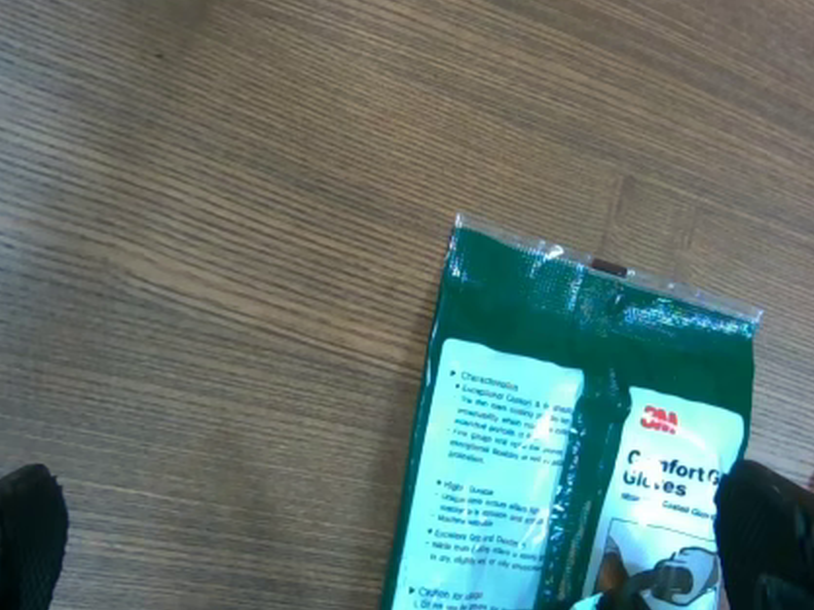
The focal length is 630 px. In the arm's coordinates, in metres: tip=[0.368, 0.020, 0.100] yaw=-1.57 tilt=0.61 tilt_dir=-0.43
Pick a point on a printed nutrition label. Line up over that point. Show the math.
Printed nutrition label: at (503, 394)
Spot straight below the gripper: (292, 413)
Offset right in the image: about 0.068 m
Offset up in the image: about 0.006 m
Image right, in the arm's axes = (cos(yaw), sin(yaw)) = (cos(-1.57), sin(-1.57)) = (0.001, -1.000)
Image up, in the arm's axes = (-sin(yaw), cos(yaw)) = (1.000, 0.001)
Move = offset right * image right + offset up * image up = 0.068 * (0.001, -1.000) + 0.006 * (1.000, 0.001) = (0.006, -0.068) m
New position = tip + move = (0.368, 0.020) + (0.006, -0.068) = (0.374, -0.048) m
Length of the move = sqrt(0.006^2 + (-0.068)^2) = 0.068 m
Lined up to begin with (within 0.02 m)? 0.068 >= 0.02, so no
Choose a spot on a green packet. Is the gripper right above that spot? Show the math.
Green packet: at (581, 431)
Spot straight below the gripper: (292, 413)
Offset right in the image: about 0.097 m
Offset up in the image: about -0.007 m
Image right, in the arm's axes = (cos(yaw), sin(yaw)) = (cos(-1.57), sin(-1.57)) = (0.001, -1.000)
Image up, in the arm's axes = (-sin(yaw), cos(yaw)) = (1.000, 0.001)
Move = offset right * image right + offset up * image up = 0.097 * (0.001, -1.000) + (-0.007) * (1.000, 0.001) = (-0.007, -0.097) m
New position = tip + move = (0.368, 0.020) + (-0.007, -0.097) = (0.361, -0.077) m
Length of the move = sqrt((-0.007)^2 + (-0.097)^2) = 0.097 m
Lined up (within 0.02 m)? 0.097 >= 0.02, so no
